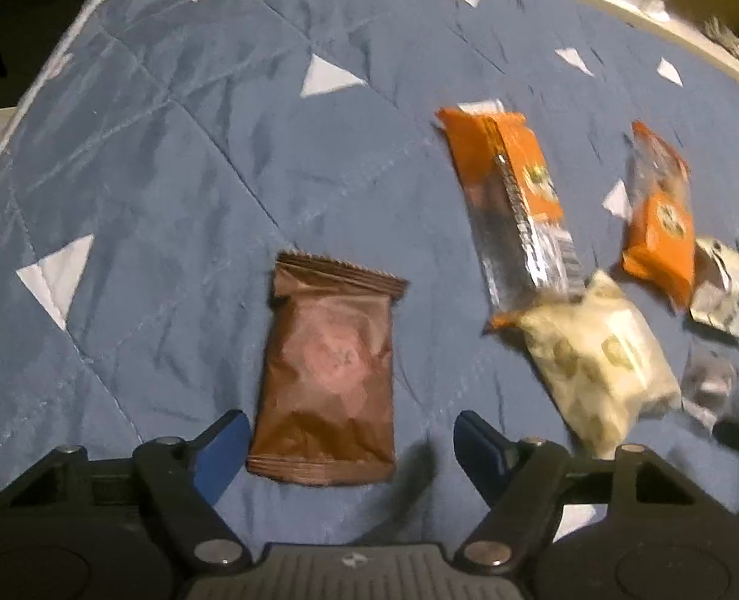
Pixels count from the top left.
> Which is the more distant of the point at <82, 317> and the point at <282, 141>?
The point at <282, 141> is farther.
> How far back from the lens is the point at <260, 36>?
Somewhere near 251mm.
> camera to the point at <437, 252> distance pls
I'd say 212mm.
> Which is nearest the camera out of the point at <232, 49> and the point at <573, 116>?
Should be the point at <232, 49>.
